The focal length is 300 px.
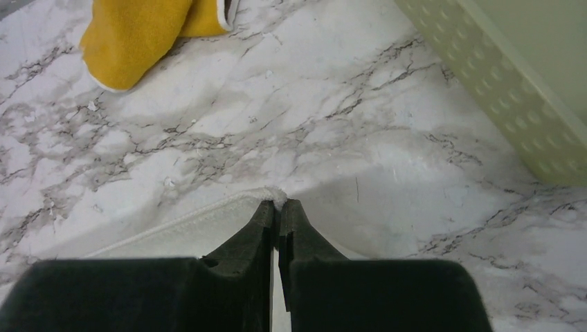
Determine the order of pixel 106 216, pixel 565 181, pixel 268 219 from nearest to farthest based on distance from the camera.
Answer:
pixel 268 219
pixel 565 181
pixel 106 216

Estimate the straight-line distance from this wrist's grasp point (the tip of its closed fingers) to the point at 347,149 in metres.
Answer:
0.099

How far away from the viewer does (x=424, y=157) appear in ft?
0.707

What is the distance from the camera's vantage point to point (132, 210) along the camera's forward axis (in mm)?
280

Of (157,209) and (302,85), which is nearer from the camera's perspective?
(302,85)

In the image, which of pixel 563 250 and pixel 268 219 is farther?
pixel 563 250

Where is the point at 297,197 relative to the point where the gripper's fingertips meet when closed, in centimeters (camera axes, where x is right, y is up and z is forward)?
(0.8, -0.5, 9.0)

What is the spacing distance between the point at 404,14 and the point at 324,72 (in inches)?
2.84

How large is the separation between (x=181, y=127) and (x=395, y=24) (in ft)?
0.651

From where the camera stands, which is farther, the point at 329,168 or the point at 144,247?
the point at 144,247

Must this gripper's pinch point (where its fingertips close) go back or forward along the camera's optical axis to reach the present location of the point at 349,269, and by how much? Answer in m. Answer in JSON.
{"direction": "back", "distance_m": 0.116}

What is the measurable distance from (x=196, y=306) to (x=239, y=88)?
0.240 meters

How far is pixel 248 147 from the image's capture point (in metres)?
0.252

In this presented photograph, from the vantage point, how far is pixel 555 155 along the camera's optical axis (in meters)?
0.154

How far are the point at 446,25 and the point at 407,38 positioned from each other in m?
0.053

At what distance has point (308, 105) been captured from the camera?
241 mm

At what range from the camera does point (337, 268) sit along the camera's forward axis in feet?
0.109

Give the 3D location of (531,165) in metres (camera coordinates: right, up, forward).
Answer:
(0.151, 0.002, 0.190)

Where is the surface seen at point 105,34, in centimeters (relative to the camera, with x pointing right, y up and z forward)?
(-16.4, 11.6, 25.6)

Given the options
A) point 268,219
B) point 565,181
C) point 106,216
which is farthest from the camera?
point 106,216

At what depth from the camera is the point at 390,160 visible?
0.222 m

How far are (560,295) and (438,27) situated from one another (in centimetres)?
18.7

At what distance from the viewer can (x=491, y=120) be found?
20.2 centimetres

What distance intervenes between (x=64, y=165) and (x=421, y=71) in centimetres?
34.8

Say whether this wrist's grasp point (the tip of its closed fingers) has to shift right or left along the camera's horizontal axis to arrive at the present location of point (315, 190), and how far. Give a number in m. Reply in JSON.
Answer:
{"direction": "right", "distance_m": 0.023}

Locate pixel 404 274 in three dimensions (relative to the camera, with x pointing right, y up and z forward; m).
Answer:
(0.012, -0.012, 0.033)

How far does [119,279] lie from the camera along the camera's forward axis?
0.106 ft
